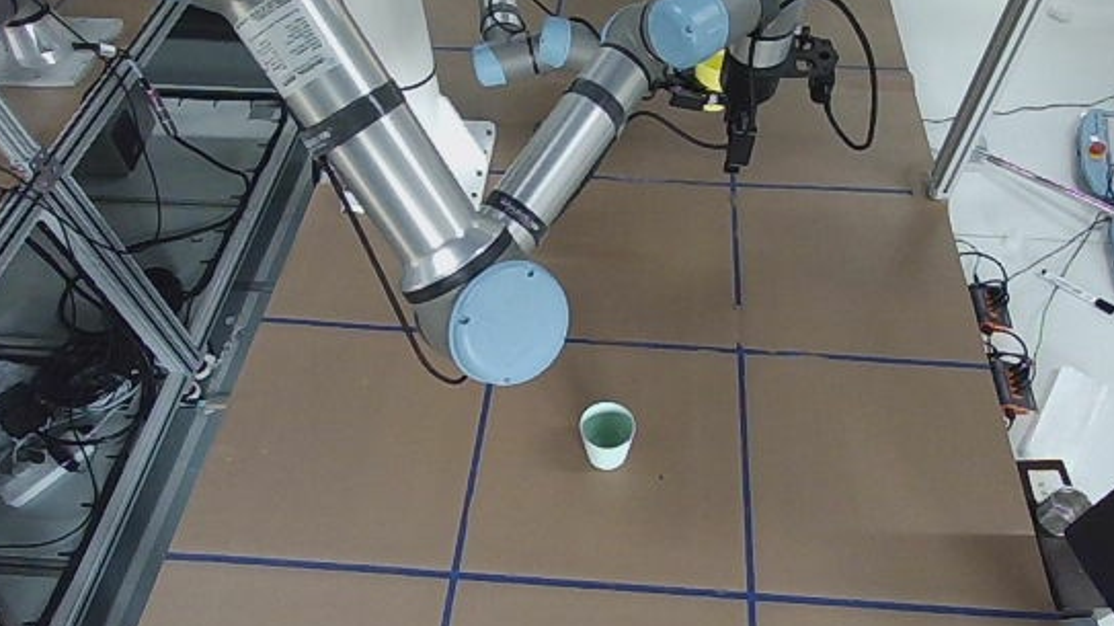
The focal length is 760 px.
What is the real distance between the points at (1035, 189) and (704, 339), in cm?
89.5
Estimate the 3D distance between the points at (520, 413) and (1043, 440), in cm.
85.3
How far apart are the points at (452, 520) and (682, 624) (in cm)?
34.7
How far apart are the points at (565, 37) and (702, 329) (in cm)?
52.2
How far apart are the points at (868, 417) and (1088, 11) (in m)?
1.60
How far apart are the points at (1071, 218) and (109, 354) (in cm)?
234.4
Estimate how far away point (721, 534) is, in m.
1.06
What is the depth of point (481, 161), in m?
1.47
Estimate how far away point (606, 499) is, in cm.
108.6
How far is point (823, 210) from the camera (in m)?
1.42
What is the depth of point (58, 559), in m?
1.78
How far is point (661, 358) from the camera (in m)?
1.23
